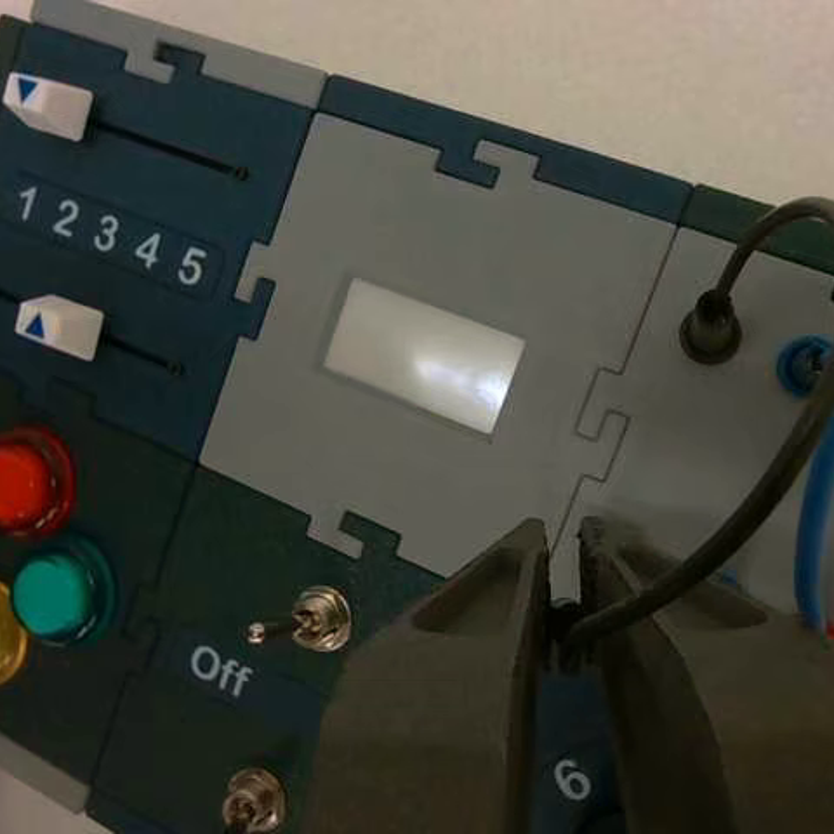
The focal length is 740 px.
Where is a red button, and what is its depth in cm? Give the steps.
Position in the image: (23, 469)
Edges: (23, 428), (23, 534)
Apparent size = 534 - 428 = 106 px
True size: about 3.0 cm
Depth = focal length * true size / apparent size = 740 * 3.0 / 106 = 20.9 cm
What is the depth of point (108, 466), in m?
0.20
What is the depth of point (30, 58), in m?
0.21
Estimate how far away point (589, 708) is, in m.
0.17
